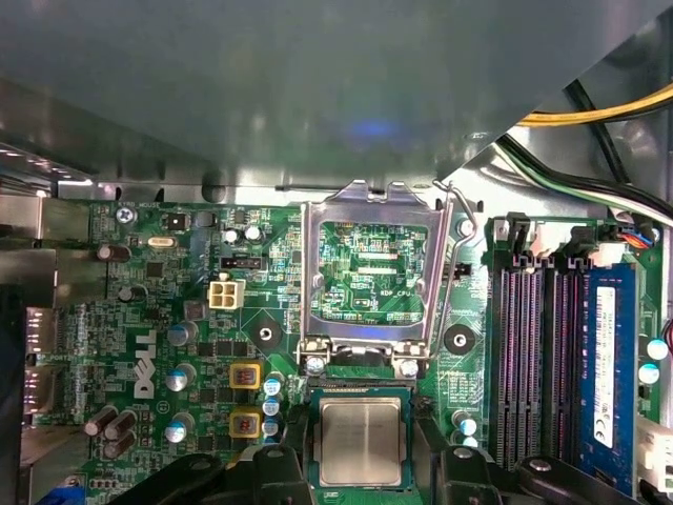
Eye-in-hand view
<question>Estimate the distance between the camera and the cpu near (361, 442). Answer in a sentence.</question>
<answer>The camera is separated from the cpu near (361, 442) by 152 millimetres.</answer>
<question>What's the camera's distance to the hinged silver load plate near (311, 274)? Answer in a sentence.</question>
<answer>From where the picture was taken, the hinged silver load plate near (311, 274) is about 159 millimetres away.</answer>
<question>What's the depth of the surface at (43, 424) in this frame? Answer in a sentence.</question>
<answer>The scene depth at the surface at (43, 424) is 156 millimetres.</answer>
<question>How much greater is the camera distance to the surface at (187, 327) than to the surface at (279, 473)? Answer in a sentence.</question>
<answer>Taking the surface at (279, 473) as the reference, the surface at (187, 327) is farther away by 58 millimetres.</answer>
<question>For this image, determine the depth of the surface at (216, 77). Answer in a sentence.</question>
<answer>The scene depth at the surface at (216, 77) is 70 millimetres.</answer>
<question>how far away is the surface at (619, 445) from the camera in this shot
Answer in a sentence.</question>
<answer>Measured from the camera, the surface at (619, 445) is 134 millimetres away.</answer>
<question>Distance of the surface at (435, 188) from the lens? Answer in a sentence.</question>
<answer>Seen from the camera, the surface at (435, 188) lies at a depth of 171 millimetres.</answer>
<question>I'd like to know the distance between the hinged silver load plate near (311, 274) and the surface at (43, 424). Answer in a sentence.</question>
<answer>As the crow flies, the hinged silver load plate near (311, 274) to the surface at (43, 424) is 116 millimetres.</answer>
